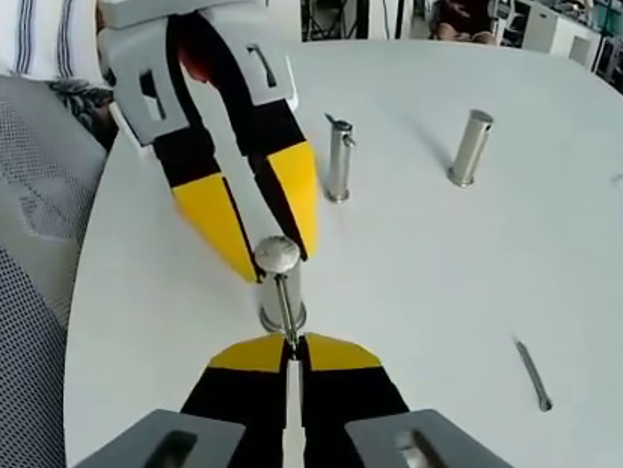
For this image, is the camera closer to the metal pin at pixel (x=276, y=261) or not, when compared with point (x=125, y=162)? (Y/N) Y
What is the distance between the camera and point (x=305, y=228)? Reply in plain English. Point (x=305, y=228) is at a depth of 13.4 cm.
From this vantage point, how far off is point (x=498, y=18)? Reply in plain English. The distance between the lens and point (x=498, y=18) is 155.8 cm.
Is it the case that point (x=392, y=59) is closer to the camera than point (x=142, y=15)? (Y/N) N
the depth at point (x=270, y=80)? Reply in plain English. Point (x=270, y=80) lies at roughly 13.2 cm from the camera.
